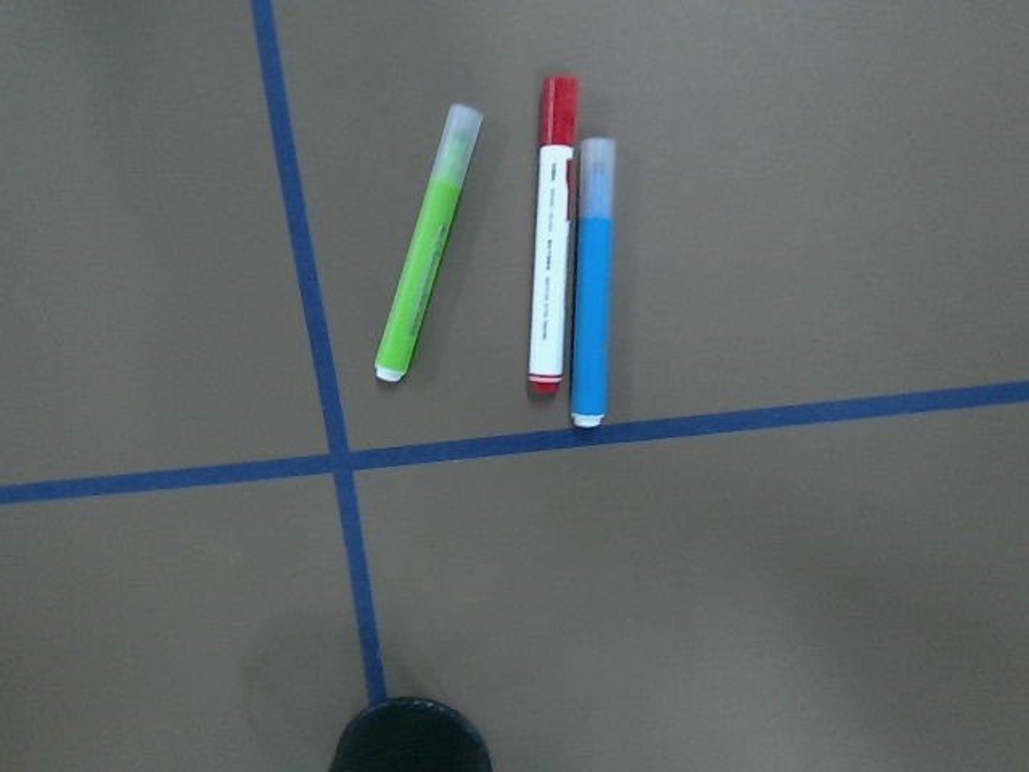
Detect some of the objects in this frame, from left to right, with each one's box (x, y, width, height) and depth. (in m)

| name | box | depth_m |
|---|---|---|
| green marker | [375, 105, 107, 278] | 0.349 |
| red and white marker | [529, 76, 50, 318] | 0.339 |
| blue marker | [571, 138, 45, 290] | 0.346 |

